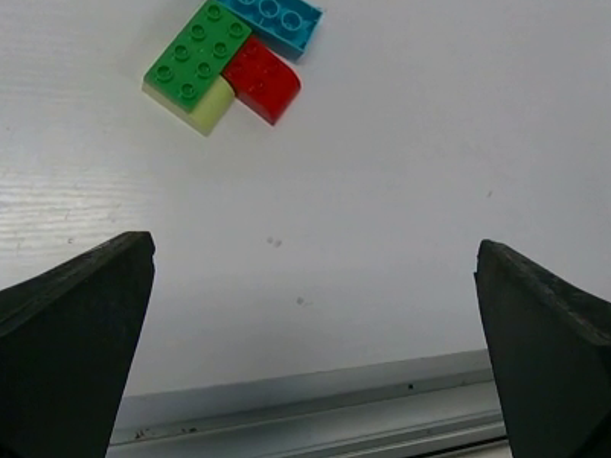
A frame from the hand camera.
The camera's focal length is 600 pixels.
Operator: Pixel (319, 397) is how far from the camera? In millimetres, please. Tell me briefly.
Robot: Estimated at 387 millimetres.
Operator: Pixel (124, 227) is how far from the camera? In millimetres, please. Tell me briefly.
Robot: Estimated at 349 millimetres.
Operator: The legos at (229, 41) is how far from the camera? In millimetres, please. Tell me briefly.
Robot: Estimated at 345 millimetres.
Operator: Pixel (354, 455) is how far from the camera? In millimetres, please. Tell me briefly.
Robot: Estimated at 394 millimetres.
